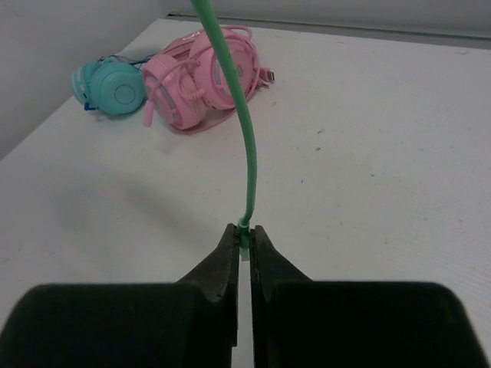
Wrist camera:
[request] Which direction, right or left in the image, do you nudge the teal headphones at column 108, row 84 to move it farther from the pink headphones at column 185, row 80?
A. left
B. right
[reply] A.
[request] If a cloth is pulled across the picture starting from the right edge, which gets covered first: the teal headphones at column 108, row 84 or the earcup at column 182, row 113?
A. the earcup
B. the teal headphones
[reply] A.
